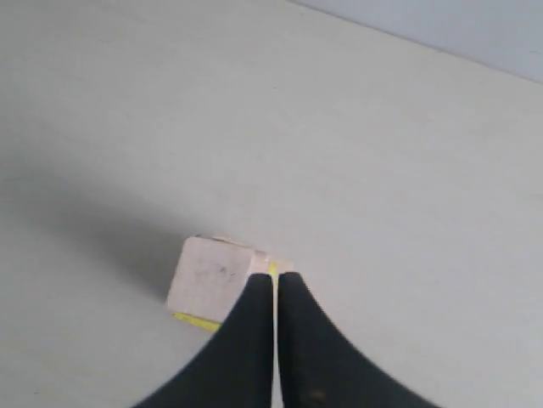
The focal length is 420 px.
distance camera the surface at <92, 365>
(Unit: centimetres) Roughly is fine. Answer: approximately 43 cm
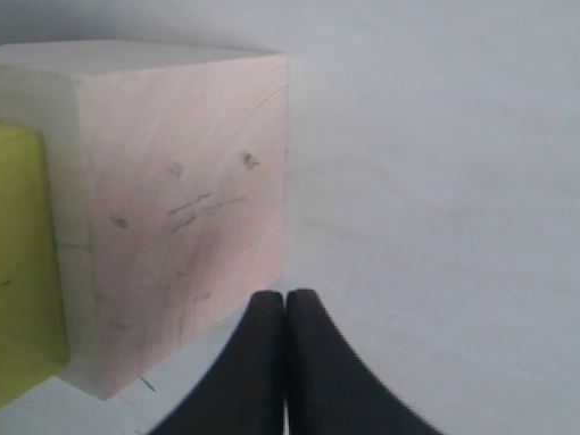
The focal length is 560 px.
distance camera the surface at <145, 314>
(Unit: centimetres) Roughly is fine. Answer: approximately 14 cm
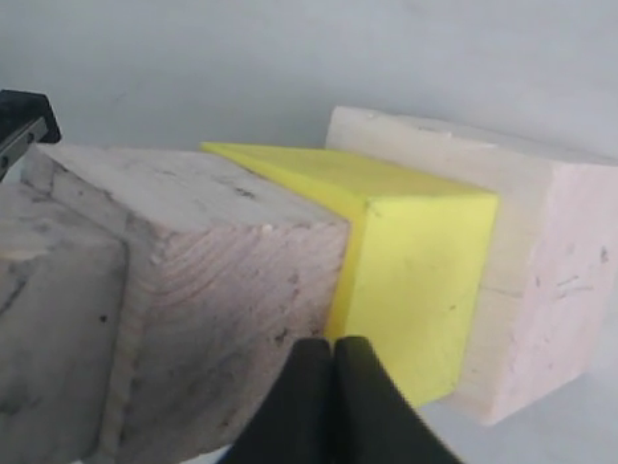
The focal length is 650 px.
distance camera the surface at <573, 15>
(Unit: centimetres) Roughly is fine. Answer: approximately 24 cm
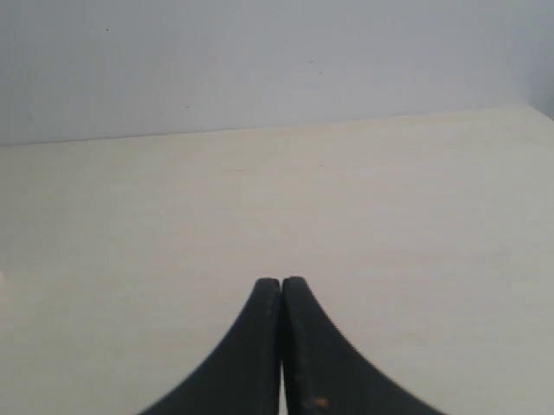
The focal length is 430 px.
distance camera the surface at <103, 305>
(Unit: centimetres) Roughly is fine. Answer: approximately 38 cm
